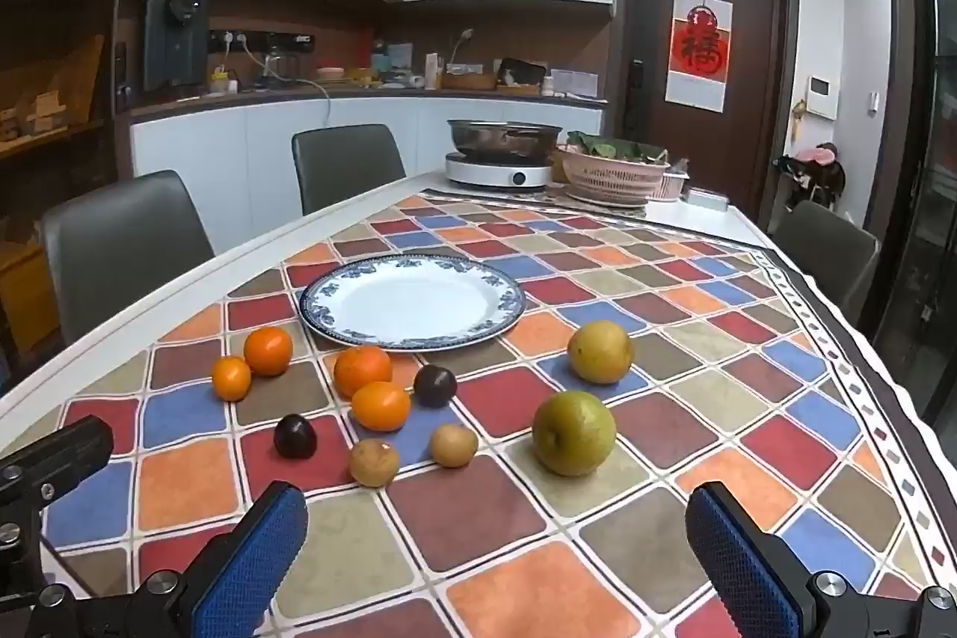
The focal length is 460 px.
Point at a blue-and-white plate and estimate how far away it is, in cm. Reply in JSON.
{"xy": [400, 303], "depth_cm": 44.8}
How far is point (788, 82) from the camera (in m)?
1.731
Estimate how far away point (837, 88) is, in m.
1.622
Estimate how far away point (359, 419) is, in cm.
27.7
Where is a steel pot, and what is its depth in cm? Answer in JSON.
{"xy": [483, 141], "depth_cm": 93.6}
